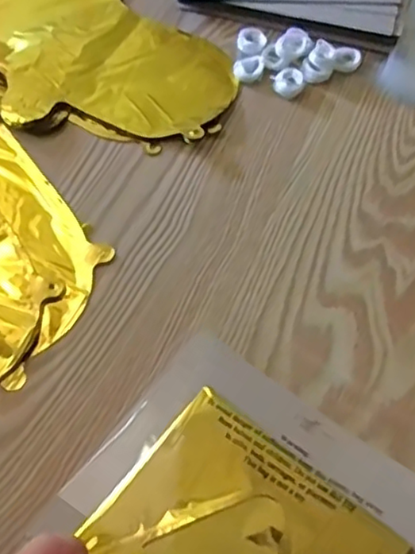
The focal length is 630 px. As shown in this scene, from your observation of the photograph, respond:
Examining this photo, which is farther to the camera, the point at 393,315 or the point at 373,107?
the point at 373,107

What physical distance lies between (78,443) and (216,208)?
0.199 metres

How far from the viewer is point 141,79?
0.534 meters

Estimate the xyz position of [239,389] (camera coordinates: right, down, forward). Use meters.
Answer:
(0.020, 0.071, 0.400)

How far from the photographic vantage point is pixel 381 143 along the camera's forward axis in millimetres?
516

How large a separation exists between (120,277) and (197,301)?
5.7cm

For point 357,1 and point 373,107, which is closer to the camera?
point 373,107

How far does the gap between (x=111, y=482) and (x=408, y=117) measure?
0.374 m

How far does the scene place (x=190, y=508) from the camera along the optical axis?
0.351 m

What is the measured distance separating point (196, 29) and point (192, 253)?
0.802ft

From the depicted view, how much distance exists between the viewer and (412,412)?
0.401 metres

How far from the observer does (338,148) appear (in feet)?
1.678

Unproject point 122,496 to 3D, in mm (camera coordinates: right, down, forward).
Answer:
(-49, 126, 357)

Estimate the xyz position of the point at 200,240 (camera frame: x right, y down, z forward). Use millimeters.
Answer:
(-6, -26, 460)

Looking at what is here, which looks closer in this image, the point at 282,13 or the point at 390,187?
the point at 390,187

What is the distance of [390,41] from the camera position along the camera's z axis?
56.6 cm

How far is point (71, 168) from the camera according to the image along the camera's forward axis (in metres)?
0.490

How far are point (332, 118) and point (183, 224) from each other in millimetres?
162

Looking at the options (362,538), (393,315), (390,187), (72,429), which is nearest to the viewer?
(362,538)

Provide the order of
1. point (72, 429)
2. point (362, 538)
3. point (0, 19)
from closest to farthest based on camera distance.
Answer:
1. point (362, 538)
2. point (72, 429)
3. point (0, 19)

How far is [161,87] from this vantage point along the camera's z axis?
0.530 metres

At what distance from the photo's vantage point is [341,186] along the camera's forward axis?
49.1 centimetres

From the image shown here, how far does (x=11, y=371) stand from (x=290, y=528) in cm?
19.5
